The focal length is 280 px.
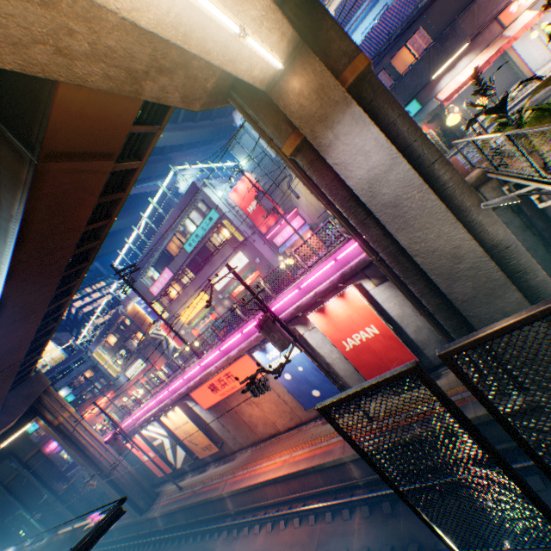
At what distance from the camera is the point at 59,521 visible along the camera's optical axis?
38.5 metres

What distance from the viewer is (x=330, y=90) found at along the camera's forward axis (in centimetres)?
747

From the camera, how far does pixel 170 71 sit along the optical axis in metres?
5.71

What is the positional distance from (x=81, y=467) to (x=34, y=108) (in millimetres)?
40502

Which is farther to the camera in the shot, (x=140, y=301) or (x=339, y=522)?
(x=140, y=301)

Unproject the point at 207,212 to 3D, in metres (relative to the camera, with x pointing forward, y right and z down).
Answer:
(26.70, -6.63, -6.13)

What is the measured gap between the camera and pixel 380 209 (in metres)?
8.17

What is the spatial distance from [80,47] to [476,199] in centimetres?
930

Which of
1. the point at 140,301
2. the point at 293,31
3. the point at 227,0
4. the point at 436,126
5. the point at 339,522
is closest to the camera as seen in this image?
the point at 227,0

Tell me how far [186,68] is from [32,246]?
6.83 meters

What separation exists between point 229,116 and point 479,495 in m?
51.5

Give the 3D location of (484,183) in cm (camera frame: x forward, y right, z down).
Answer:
(925, 701, -308)

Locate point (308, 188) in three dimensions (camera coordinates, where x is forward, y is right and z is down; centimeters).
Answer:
(935, 113, -297)

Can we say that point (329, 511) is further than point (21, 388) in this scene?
No

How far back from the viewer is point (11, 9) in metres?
3.27

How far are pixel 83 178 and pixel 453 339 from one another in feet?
43.1

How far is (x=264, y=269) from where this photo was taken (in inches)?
1032

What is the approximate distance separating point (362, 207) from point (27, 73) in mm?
7909

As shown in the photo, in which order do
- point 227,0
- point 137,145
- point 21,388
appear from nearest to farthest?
point 227,0 → point 137,145 → point 21,388

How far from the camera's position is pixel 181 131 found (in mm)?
36594

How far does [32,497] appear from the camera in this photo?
125 ft

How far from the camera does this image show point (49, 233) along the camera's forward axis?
27.3 ft

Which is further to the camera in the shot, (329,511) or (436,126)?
(436,126)
